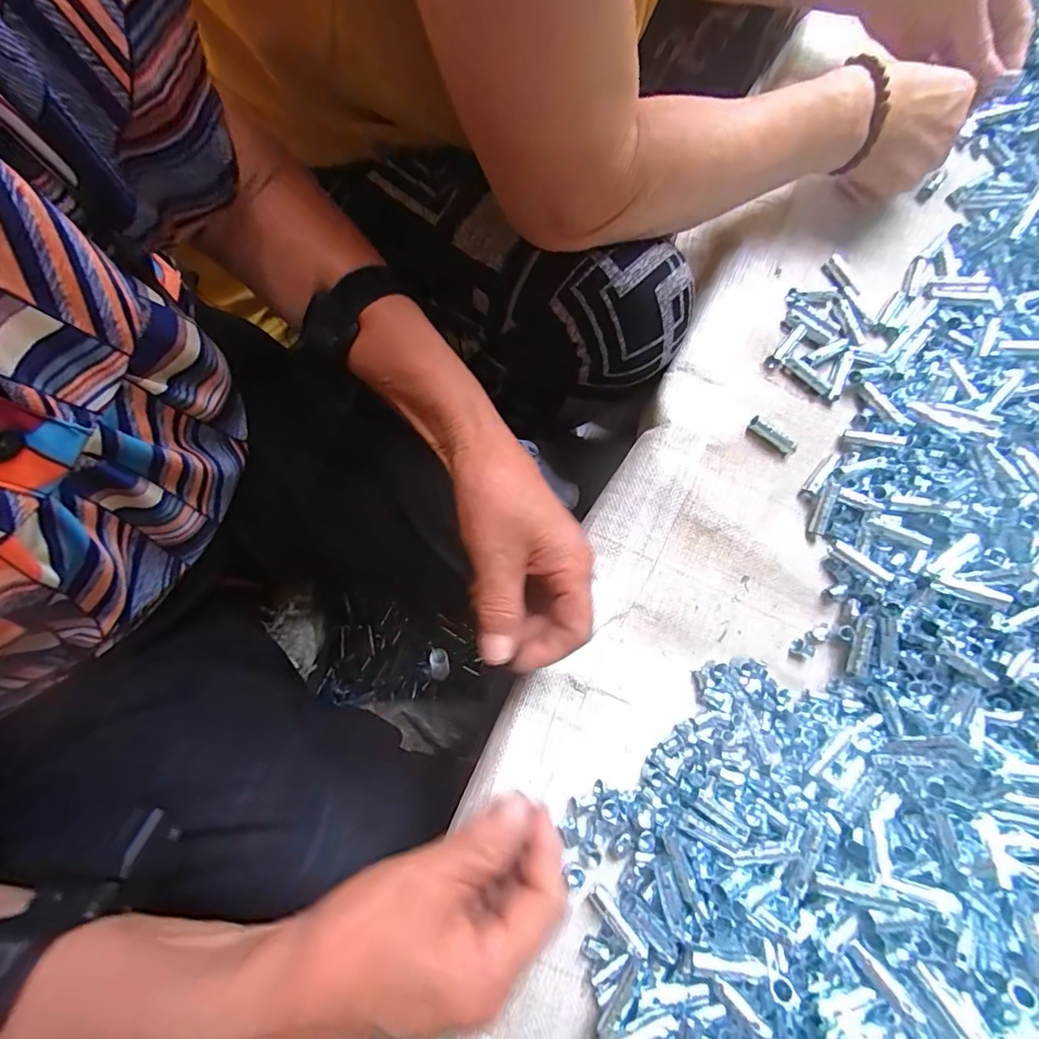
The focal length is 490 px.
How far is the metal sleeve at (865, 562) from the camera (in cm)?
34.2
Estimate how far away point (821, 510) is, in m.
0.354
